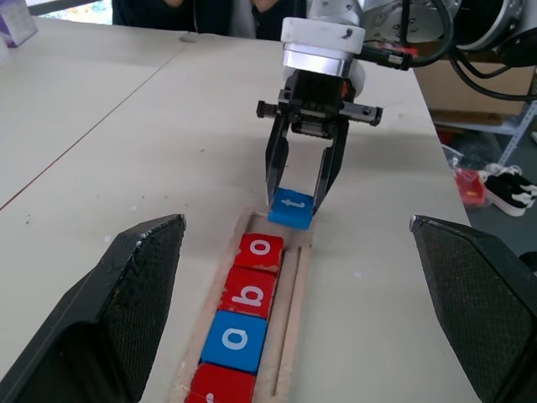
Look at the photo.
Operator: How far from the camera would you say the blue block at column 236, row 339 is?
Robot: 18.0 cm
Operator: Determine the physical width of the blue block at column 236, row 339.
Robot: 3.1 cm
